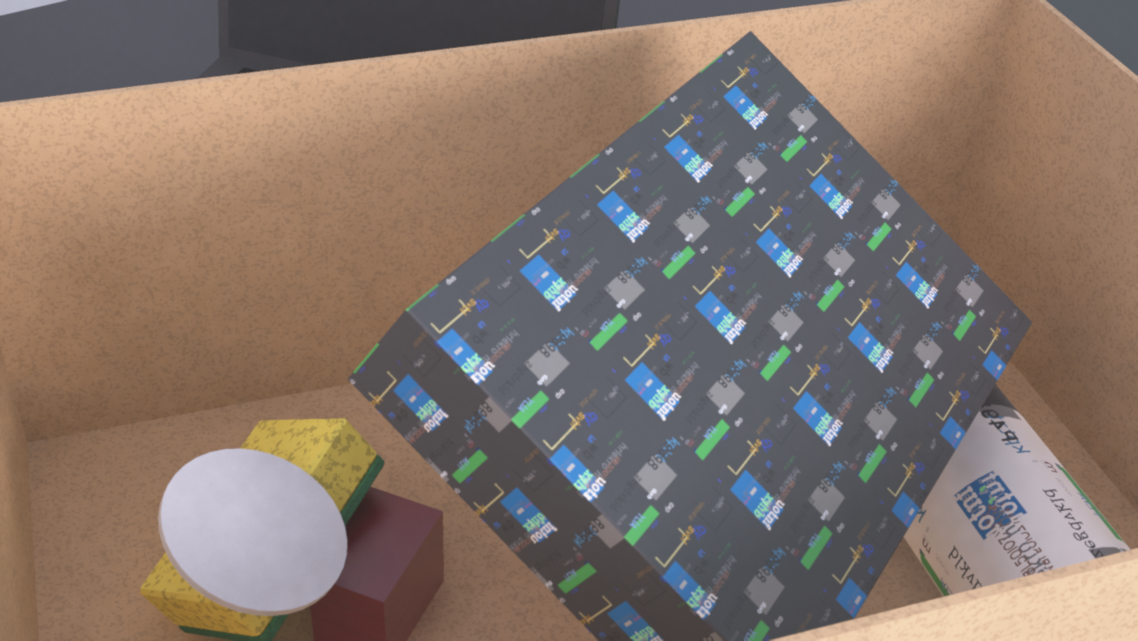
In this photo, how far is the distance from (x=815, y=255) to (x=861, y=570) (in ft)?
0.512

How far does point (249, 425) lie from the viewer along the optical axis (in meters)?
0.831

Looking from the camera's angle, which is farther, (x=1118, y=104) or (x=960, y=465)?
(x=1118, y=104)

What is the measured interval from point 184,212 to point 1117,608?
0.491 m

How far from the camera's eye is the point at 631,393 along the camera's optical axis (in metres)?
0.557

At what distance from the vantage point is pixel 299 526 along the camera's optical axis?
652 mm

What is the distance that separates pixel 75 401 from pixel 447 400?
35.6 centimetres

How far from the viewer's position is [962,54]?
2.799ft

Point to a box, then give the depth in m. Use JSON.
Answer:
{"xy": [704, 368], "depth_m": 0.585}

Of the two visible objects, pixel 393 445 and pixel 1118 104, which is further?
pixel 393 445

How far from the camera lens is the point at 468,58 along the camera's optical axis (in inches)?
29.39

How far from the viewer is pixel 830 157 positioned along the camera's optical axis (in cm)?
70.3

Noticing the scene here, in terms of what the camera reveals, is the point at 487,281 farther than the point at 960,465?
No

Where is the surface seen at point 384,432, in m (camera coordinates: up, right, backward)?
(-0.065, -0.107, -0.832)

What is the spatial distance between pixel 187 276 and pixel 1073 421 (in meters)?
0.522

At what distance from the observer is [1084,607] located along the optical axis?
50.4 cm

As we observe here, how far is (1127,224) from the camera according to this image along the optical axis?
0.778 meters

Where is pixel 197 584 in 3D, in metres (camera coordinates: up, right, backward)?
(-0.112, -0.158, -0.607)
